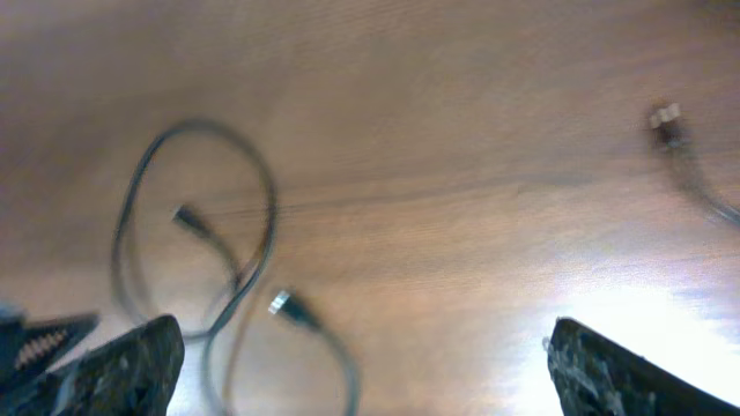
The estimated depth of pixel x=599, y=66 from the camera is 32.1 centimetres.
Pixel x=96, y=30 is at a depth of 41.7 centimetres.
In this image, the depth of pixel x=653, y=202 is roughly 31.3 centimetres.
